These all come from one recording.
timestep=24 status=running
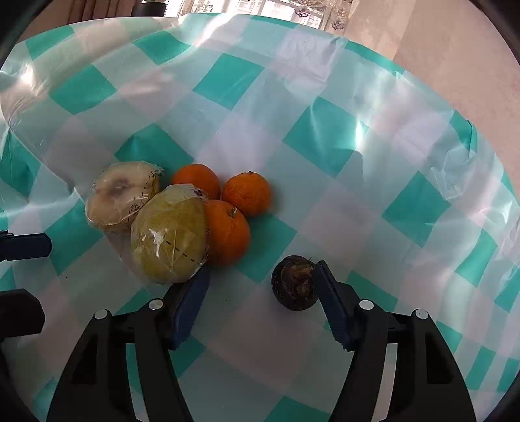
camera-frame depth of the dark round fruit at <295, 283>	11.9 cm
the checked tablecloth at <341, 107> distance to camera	14.0 cm
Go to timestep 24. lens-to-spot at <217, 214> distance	11.1 cm
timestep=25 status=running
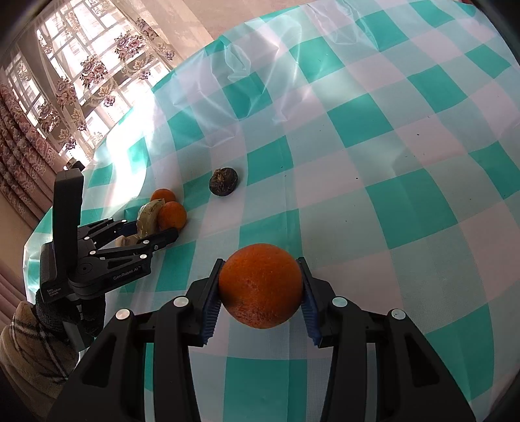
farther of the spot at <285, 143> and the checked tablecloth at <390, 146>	The spot at <285, 143>
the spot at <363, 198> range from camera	13.3 cm
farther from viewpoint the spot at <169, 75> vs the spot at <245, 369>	The spot at <169, 75>
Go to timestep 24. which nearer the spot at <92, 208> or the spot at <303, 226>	The spot at <92, 208>
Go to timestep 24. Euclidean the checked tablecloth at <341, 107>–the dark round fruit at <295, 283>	14.2 cm
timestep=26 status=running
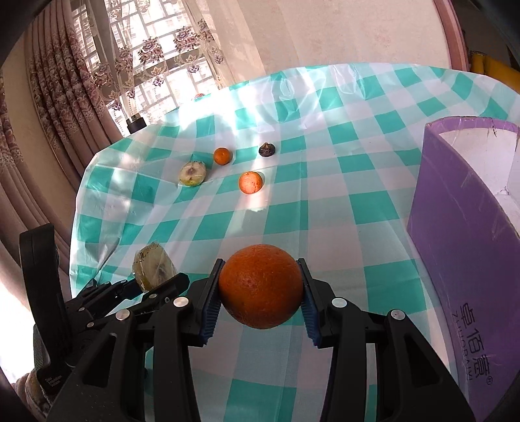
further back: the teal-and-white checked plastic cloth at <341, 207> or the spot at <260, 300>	The teal-and-white checked plastic cloth at <341, 207>
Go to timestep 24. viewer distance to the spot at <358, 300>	7.5 cm
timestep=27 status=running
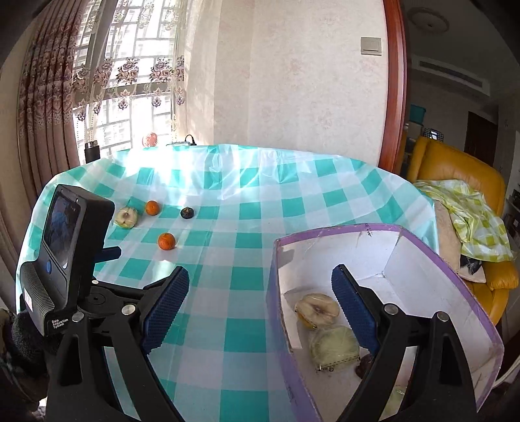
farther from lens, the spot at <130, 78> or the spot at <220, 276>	The spot at <130, 78>
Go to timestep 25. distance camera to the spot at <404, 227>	10.3 cm
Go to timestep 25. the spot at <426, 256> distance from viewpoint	8.5 cm
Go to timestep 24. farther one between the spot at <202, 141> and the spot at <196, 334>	The spot at <202, 141>
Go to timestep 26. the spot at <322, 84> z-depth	38.4 cm
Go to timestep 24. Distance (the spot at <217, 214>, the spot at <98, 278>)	10.0 cm
